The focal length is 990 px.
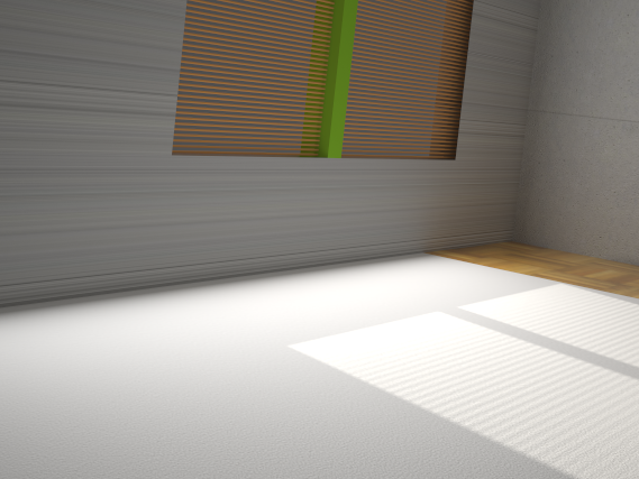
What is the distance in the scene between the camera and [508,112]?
25.2 feet

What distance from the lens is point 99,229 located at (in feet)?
15.4

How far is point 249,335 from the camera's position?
4.29 metres

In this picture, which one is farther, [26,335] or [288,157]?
[288,157]

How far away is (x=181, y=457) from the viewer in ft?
9.50

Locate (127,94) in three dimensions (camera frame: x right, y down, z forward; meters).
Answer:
(-0.90, -0.68, 4.68)

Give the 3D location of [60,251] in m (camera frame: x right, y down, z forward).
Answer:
(-1.15, 0.05, 4.55)

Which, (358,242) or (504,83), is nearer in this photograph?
(358,242)

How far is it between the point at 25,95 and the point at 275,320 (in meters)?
1.47

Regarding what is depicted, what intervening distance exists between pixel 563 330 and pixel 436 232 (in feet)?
7.34

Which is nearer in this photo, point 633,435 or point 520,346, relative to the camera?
point 633,435

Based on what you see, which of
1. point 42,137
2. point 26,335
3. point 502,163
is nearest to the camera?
point 26,335

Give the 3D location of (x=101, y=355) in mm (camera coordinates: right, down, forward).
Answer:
(-806, 425, 3813)

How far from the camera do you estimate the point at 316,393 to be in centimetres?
359

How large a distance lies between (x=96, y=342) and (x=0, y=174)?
2.81 feet

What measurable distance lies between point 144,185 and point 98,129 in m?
0.41

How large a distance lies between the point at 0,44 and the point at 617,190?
16.4ft

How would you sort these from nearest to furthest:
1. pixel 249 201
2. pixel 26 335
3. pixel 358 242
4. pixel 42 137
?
pixel 26 335, pixel 42 137, pixel 249 201, pixel 358 242

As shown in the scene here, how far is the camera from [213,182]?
5236 millimetres

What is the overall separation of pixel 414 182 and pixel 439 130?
2.48 ft

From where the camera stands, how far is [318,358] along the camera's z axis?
404 centimetres

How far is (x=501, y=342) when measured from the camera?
4602 mm

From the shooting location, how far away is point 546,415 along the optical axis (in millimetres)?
3578
